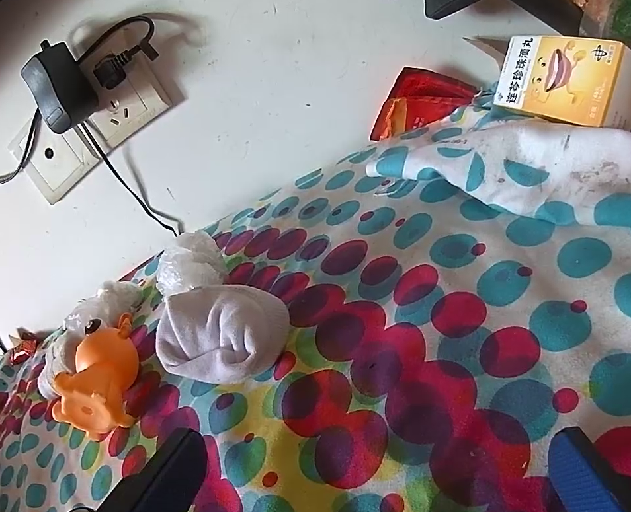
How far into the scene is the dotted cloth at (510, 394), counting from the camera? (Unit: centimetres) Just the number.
12.2

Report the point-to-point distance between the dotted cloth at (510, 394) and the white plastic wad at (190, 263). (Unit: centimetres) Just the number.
19.8

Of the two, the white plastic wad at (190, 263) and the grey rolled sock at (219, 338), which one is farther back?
white plastic wad

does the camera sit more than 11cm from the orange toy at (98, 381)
yes

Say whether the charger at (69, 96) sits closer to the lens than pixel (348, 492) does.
no

